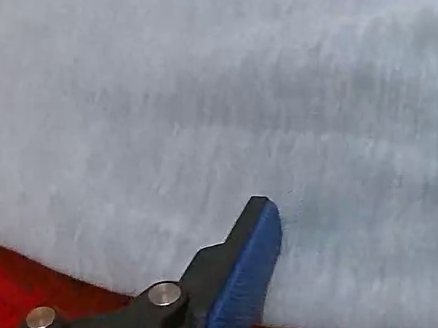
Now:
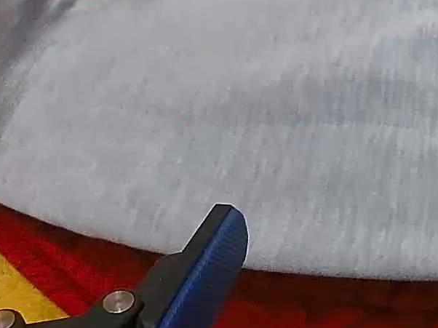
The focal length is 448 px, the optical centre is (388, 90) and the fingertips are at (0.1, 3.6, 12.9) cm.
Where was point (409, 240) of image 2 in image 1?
[410, 293]
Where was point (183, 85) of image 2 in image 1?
[121, 66]
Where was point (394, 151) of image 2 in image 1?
[390, 173]
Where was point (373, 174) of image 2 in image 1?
[361, 203]
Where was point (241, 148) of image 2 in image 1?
[189, 155]
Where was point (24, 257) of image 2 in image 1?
out of view
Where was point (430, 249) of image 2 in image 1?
[436, 303]
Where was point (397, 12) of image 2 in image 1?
out of view
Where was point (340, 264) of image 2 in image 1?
[319, 316]
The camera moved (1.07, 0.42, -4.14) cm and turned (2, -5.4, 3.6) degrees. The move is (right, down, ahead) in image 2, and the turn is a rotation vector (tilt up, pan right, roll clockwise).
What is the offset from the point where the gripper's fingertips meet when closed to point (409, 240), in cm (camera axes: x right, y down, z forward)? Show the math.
Match in image 1: (410, 293)
Lens distortion: too large to triangulate
Depth ~ 14.0 cm
Right of the camera ~ 0.7 cm
Down from the camera ~ 4.9 cm
Offset = (right, down, depth) - fingertips = (0.7, 4.9, 14.0) - (0.1, 3.6, 12.9) = (0.6, 1.3, 1.1) cm
Between the fingers? maybe
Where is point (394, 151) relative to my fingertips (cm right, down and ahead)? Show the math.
Match in image 1: (390, 173)
Lens distortion: small
Corrected for the turn = (390, 173) rotated by (-2, 5.4, -3.6) degrees = (438, 188)
Shift in x = 438 - 394 = 44 px
Pixels from centre = 438 - 388 = 50 px
Depth = (focal length * move right - pixels from centre * move ahead) / shift = (448 * 1.07 - 50 * (-4.14)) / 44 = (479.36 - (-207)) / 44 = 686.36 / 44 = 15.6 cm
Right of the camera = (x - centre x) * depth / focal length = (394 - 388) * 15.6 / 448 = 0.2 cm
Down from the camera = (y - centre y) * depth / focal length = (151 - 90) * 15.6 / 448 = 2.1 cm
Offset = (right, down, depth) - fingertips = (0.2, 2.1, 15.6) - (0.1, 3.6, 12.9) = (0.1, -1.5, 2.7) cm
Between the fingers? no
